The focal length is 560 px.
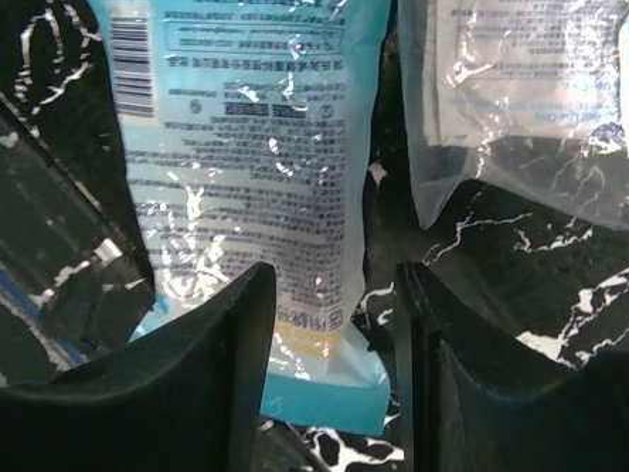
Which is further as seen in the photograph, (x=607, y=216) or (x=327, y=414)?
(x=327, y=414)

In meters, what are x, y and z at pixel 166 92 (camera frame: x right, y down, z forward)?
(-0.039, -0.038, 0.149)

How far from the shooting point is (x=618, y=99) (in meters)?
0.113

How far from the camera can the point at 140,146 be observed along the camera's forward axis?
0.159 metres

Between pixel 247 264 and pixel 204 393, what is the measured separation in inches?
3.31

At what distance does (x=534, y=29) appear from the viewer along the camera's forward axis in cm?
11.1

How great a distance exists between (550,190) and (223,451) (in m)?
0.090

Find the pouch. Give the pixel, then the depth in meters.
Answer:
(242, 118), 0.146 meters

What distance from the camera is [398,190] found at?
16.0 cm

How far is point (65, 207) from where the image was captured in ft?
0.706

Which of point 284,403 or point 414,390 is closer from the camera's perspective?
point 414,390

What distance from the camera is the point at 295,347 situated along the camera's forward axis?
0.173 m

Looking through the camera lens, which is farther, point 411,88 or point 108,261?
point 108,261

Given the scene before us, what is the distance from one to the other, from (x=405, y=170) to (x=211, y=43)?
2.44 inches

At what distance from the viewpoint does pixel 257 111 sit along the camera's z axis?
143mm

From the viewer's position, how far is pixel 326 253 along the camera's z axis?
158 mm

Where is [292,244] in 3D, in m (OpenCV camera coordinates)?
(-0.006, 0.002, 0.160)
